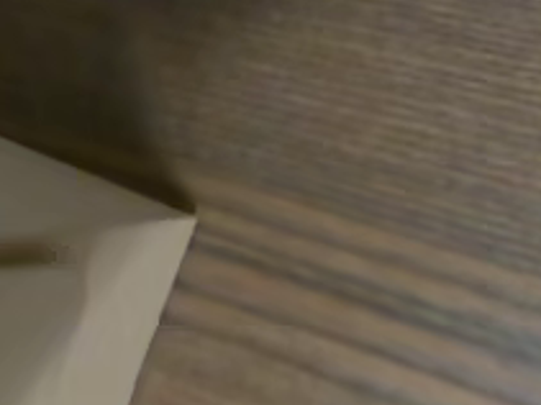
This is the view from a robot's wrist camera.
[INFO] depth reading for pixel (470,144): 18.4 cm
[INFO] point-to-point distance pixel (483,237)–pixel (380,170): 2.6 cm
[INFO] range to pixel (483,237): 18.4 cm
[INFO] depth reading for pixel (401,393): 18.9 cm
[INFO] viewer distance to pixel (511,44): 18.2 cm
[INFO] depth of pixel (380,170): 18.9 cm
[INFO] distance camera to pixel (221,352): 19.8 cm
